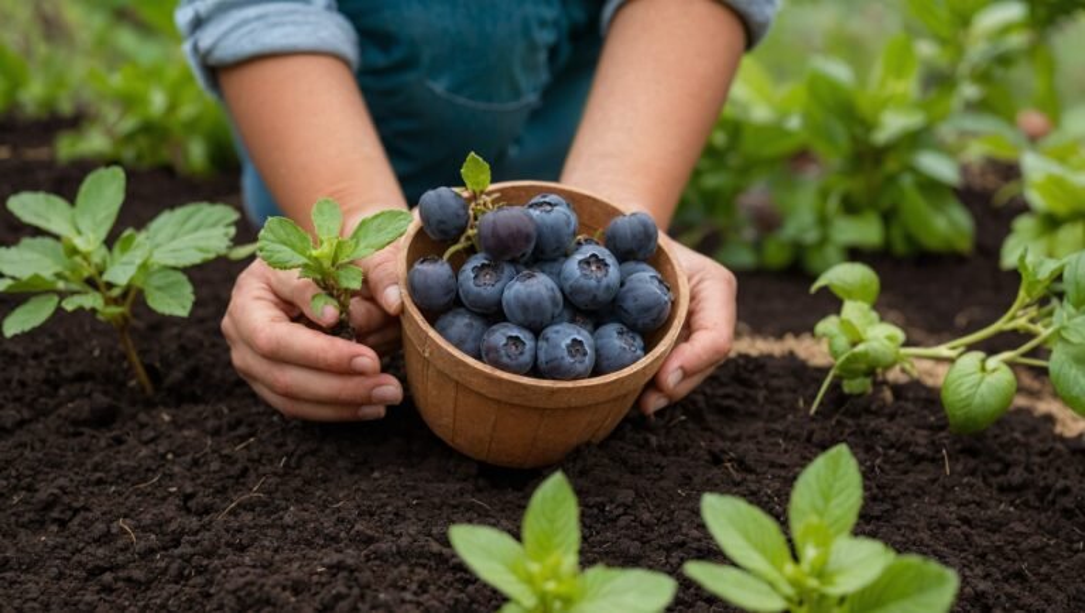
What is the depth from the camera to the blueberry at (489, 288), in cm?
86.7
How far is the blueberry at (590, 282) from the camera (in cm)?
87.1
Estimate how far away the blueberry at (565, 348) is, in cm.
85.8
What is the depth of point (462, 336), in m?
0.873
